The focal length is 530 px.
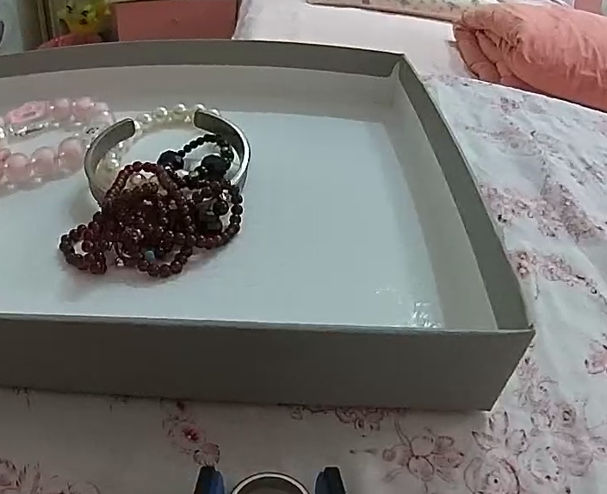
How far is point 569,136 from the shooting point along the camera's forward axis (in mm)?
310

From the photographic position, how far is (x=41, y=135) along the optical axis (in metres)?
0.248

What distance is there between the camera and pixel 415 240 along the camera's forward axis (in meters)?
0.200

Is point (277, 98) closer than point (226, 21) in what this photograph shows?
Yes

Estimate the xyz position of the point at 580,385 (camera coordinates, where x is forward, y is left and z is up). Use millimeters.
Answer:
(154, -92, -41)

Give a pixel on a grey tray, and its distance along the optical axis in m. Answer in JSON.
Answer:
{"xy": [117, 367], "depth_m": 0.124}

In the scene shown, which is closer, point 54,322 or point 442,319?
point 54,322

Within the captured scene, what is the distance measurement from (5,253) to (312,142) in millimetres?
146

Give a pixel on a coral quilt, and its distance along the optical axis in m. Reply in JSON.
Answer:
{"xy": [599, 61], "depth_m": 0.961}

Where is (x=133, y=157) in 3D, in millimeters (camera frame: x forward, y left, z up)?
(229, 75, 42)

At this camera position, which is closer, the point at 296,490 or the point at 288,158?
the point at 296,490

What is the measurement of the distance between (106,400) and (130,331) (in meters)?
0.034

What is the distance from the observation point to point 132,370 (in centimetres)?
12.5

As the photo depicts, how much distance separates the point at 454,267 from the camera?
0.588 feet

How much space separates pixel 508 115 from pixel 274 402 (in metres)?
0.262

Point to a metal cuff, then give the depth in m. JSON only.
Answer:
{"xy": [238, 148], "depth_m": 0.219}

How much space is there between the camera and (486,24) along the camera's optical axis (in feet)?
3.921

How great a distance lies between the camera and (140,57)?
0.901 feet

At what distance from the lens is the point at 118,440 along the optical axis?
126 millimetres

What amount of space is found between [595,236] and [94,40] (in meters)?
2.005
